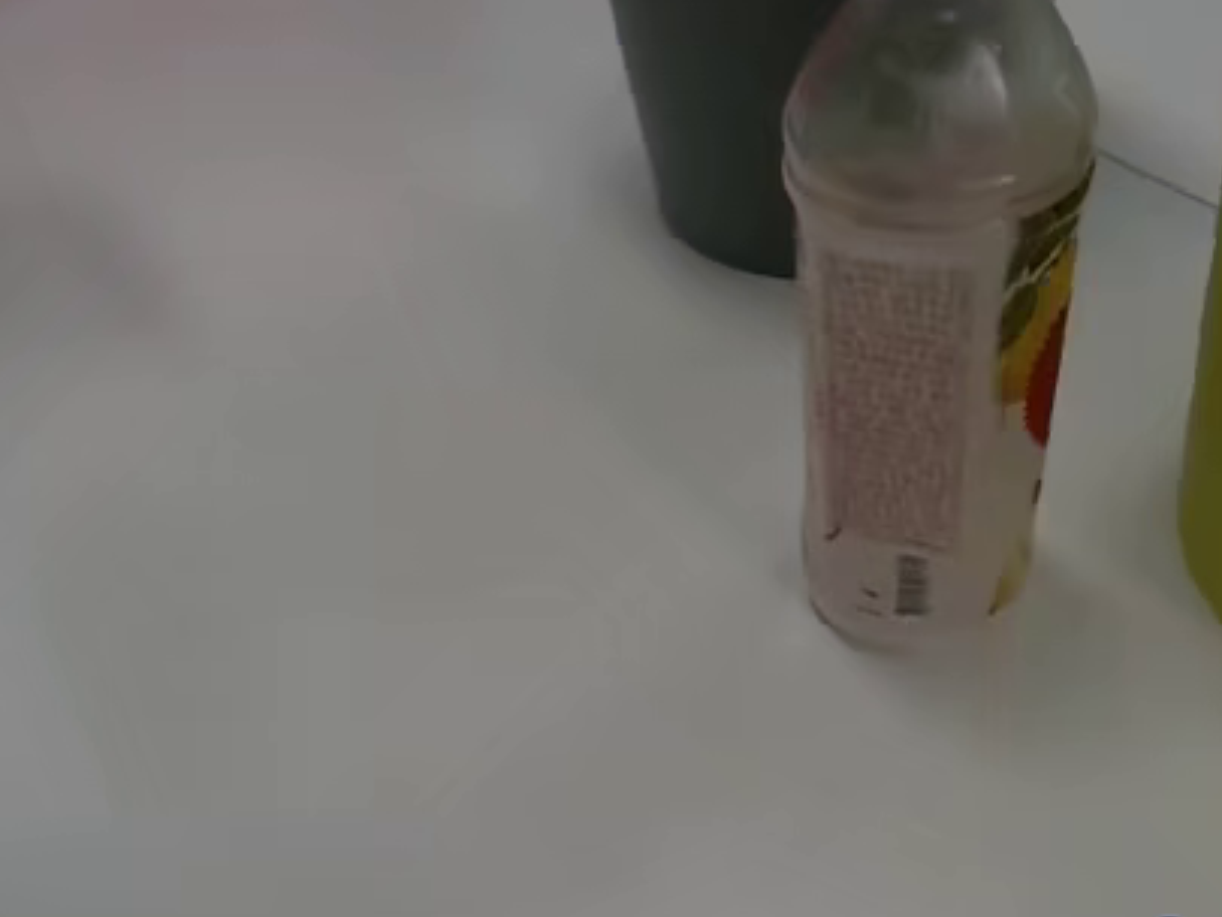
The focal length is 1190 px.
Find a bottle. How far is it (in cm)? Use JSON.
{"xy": [939, 164], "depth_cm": 23.8}
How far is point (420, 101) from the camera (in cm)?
60.3
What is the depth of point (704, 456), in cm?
41.3
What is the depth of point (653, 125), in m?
0.462
